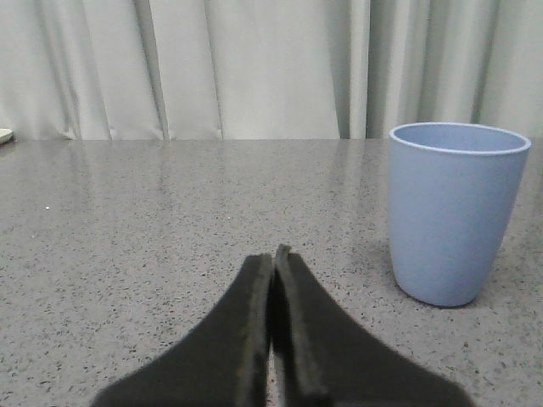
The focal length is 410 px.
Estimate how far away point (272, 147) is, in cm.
64.4
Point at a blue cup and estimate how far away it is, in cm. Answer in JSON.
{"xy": [455, 212], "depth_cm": 23.4}
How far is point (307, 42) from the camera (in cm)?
63.3
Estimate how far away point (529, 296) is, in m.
0.278
